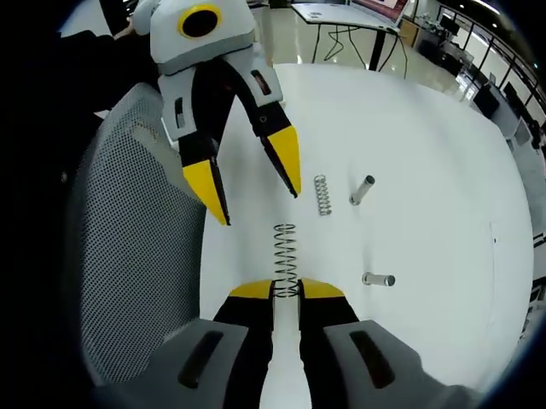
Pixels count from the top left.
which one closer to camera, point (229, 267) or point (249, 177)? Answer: point (229, 267)
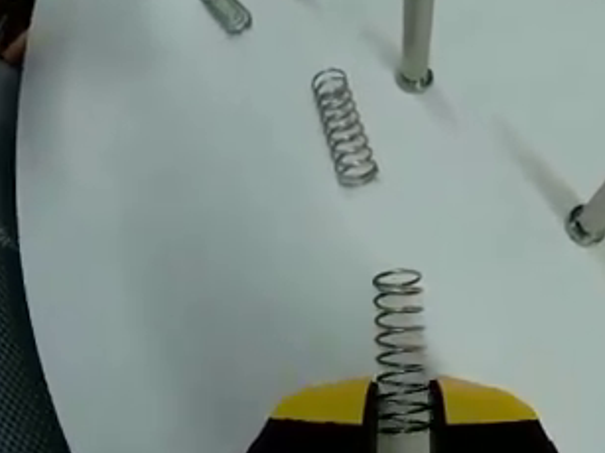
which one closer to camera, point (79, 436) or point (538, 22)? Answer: point (79, 436)
